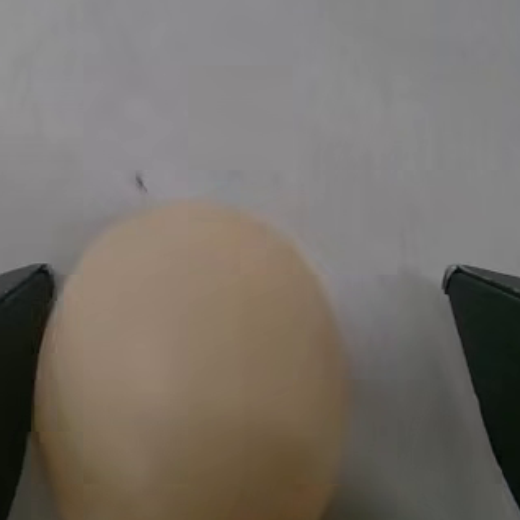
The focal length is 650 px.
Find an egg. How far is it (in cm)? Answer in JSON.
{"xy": [190, 383], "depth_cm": 7.4}
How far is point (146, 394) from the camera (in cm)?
7.4
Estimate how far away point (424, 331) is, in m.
0.10
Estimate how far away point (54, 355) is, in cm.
8.0
